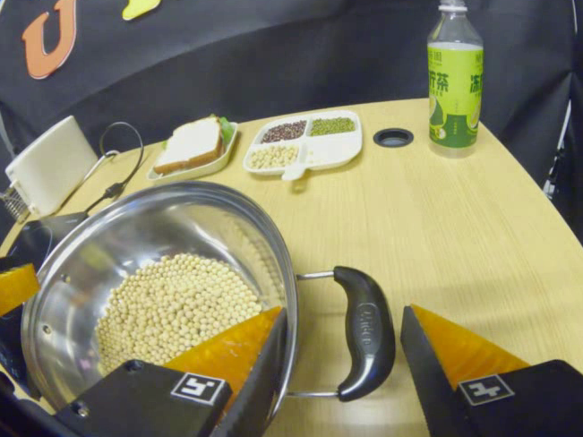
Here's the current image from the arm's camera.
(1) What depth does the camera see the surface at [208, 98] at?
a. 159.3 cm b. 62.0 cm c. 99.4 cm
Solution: b
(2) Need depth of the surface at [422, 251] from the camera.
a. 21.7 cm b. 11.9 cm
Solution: a
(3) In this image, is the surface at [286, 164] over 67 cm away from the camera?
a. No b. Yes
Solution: a
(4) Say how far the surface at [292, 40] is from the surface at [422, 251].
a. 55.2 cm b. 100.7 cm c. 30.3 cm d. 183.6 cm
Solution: a
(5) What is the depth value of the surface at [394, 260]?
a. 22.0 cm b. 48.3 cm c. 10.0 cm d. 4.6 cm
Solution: a
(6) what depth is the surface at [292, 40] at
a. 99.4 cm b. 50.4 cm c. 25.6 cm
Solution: b
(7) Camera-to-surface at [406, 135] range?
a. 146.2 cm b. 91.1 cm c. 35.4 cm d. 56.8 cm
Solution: c
